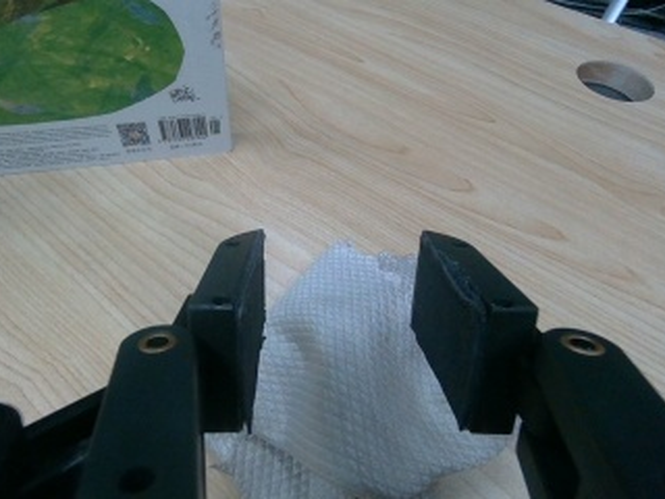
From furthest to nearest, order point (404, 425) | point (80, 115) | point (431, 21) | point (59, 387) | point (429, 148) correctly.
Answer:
point (431, 21) > point (429, 148) > point (80, 115) > point (59, 387) > point (404, 425)

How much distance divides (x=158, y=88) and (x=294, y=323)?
13.5 cm

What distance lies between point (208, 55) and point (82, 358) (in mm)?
143

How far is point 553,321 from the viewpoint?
0.657 feet

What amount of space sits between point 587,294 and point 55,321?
0.229 m

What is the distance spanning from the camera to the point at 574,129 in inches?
11.31

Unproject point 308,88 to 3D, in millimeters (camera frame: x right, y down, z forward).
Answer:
(-16, -103, 289)

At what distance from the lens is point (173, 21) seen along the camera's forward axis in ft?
0.622

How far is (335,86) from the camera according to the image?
29.2 centimetres

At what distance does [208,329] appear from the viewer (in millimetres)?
73

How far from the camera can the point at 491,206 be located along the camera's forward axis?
0.785 feet

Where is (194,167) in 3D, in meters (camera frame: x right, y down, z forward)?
(-0.074, -0.044, 0.236)

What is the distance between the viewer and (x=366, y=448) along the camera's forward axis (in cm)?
12.4

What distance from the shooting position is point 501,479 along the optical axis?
0.158 m

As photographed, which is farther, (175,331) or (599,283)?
(599,283)

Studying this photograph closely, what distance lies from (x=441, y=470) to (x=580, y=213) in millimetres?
173

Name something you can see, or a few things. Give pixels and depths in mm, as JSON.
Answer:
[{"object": "white cloth", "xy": [346, 383], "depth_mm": 134}]

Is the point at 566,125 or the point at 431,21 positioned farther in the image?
the point at 431,21
